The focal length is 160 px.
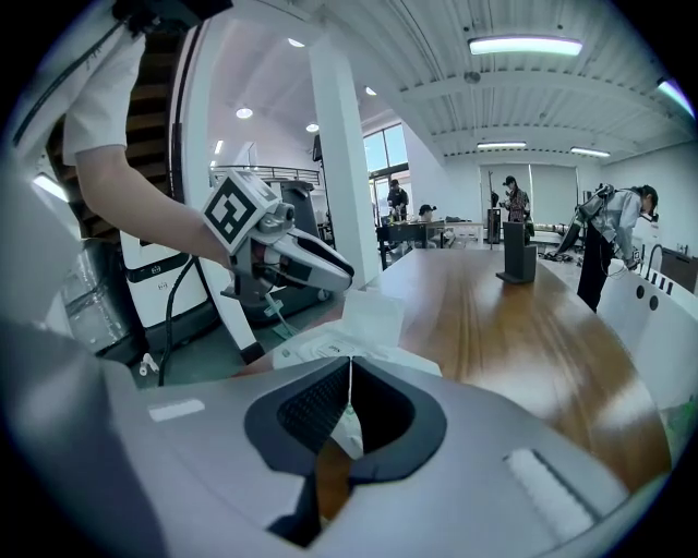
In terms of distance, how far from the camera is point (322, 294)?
4.574ft

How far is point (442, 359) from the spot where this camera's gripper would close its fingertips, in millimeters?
165

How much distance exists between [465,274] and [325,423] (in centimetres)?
54.2

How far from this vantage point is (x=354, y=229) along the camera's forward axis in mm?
1074

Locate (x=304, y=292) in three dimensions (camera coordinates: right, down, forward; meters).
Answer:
(-0.366, 0.123, 1.279)

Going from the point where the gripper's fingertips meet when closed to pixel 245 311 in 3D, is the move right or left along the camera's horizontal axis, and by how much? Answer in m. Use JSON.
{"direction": "left", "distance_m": 0.721}

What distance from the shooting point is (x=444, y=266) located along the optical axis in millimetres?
549

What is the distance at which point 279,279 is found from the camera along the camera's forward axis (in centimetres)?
19.6

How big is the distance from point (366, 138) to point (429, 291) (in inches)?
280.31

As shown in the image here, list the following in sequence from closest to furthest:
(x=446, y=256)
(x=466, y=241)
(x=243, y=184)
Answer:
(x=243, y=184) < (x=446, y=256) < (x=466, y=241)

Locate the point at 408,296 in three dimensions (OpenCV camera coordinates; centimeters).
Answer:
(13.6, 4.7, 37.5)

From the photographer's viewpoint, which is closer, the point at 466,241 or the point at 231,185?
the point at 231,185

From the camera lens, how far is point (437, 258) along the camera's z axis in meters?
0.657

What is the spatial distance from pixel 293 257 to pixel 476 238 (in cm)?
576.2

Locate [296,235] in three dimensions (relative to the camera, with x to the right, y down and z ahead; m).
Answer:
(-0.076, -0.058, 0.219)

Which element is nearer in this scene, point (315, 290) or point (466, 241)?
point (315, 290)

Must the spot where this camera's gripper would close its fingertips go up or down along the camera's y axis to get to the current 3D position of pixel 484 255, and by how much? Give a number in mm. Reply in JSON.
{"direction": "up", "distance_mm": 148}

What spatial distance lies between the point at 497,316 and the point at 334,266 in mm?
309

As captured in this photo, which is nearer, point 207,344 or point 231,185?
point 231,185

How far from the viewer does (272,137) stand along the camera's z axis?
4.778 meters

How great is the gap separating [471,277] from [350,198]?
862mm

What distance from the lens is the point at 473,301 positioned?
30.6cm

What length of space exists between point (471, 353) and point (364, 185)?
3.764 feet

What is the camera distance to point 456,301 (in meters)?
0.321

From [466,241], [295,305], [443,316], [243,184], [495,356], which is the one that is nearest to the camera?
[243,184]

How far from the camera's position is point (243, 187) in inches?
5.13

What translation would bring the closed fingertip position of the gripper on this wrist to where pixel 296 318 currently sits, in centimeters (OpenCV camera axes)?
(-41.1, 26.5, 109.7)
